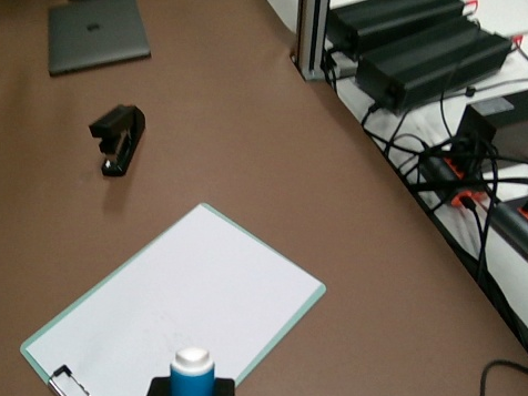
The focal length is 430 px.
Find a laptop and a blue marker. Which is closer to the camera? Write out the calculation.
Laptop: pixel (99, 31), depth ≈ 95.3 cm
Blue marker: pixel (192, 365), depth ≈ 14.7 cm
Compare the depths: 14.7 < 95.3
Answer: blue marker
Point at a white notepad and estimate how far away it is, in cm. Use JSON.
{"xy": [206, 286], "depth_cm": 53.9}
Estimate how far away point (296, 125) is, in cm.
72.0
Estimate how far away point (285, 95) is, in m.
0.774
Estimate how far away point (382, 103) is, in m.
0.737
